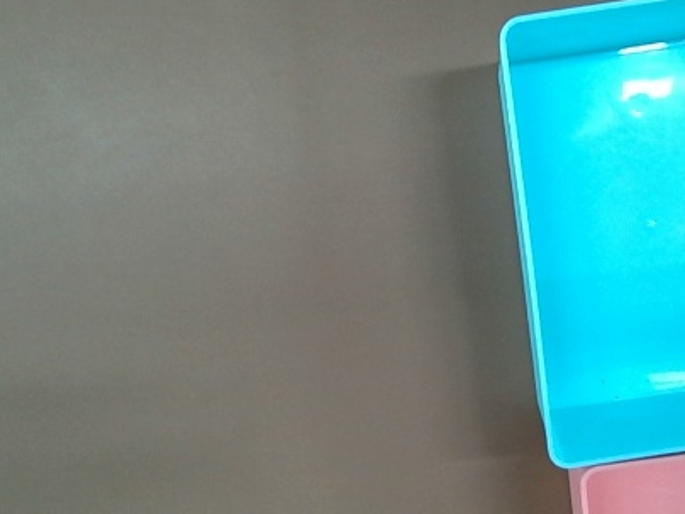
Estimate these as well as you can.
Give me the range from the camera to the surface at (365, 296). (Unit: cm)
56.8 cm.
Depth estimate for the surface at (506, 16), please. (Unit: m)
0.531 m.
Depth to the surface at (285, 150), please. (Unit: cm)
56.5 cm.
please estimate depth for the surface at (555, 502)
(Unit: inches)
22.2 in.
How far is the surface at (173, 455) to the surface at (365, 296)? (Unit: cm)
22.9 cm.
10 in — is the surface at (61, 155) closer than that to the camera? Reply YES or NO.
NO.
